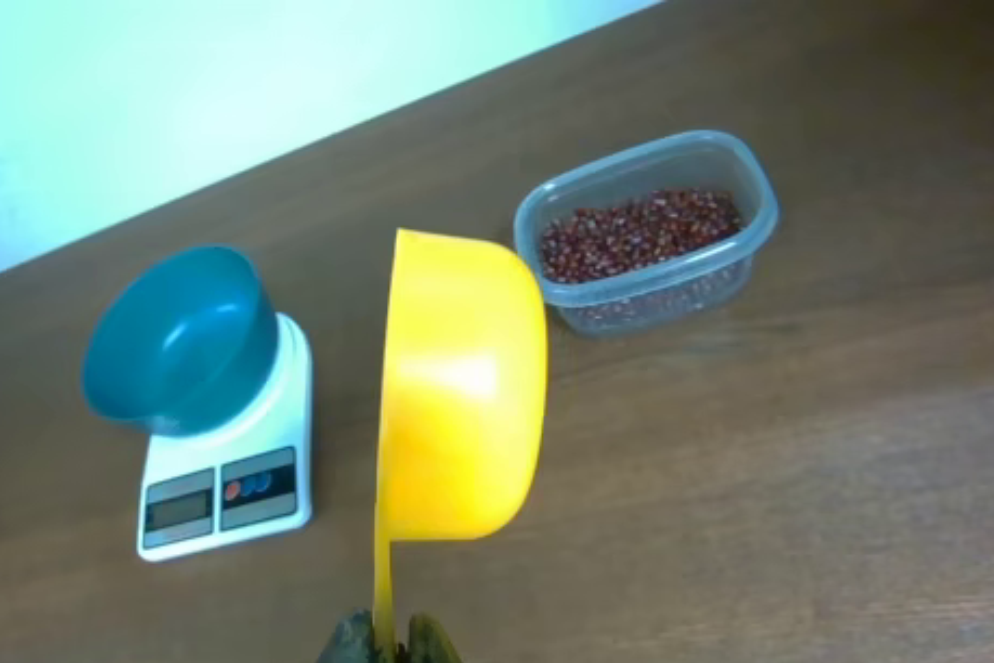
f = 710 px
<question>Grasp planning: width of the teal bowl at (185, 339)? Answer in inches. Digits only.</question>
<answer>6.6</answer>
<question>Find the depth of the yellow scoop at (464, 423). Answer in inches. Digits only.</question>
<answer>4.3</answer>
